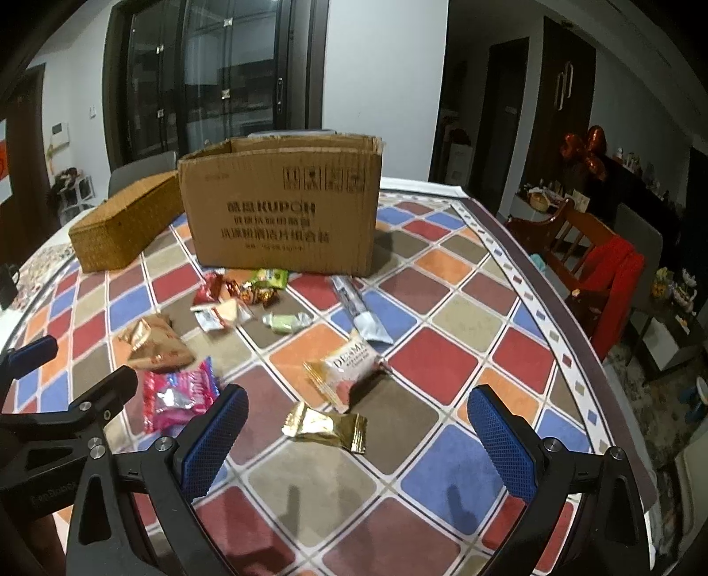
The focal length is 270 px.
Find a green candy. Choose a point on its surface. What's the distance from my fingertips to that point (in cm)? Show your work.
Where the fingertips would meet: at (360, 380), depth: about 12.9 cm
Green candy: at (285, 321), depth: about 25.8 cm
Ahead = object depth - fingertip depth = 25.8 - 12.9 = 12.9 cm
Right of the fingertips: about -7.1 cm
Down from the fingertips: about -2.1 cm
Straight-line distance = sqrt(ahead^2 + right^2 + down^2) = sqrt(12.9^2 + (-7.1)^2 + (-2.1)^2) = 14.9 cm
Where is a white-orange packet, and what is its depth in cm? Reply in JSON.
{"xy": [345, 372], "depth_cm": 20.1}
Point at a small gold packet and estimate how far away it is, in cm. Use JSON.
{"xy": [327, 427], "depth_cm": 18.2}
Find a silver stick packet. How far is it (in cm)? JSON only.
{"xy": [361, 307], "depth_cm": 26.8}
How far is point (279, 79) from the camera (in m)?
1.055
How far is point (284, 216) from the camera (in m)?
0.276
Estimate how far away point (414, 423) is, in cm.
19.6
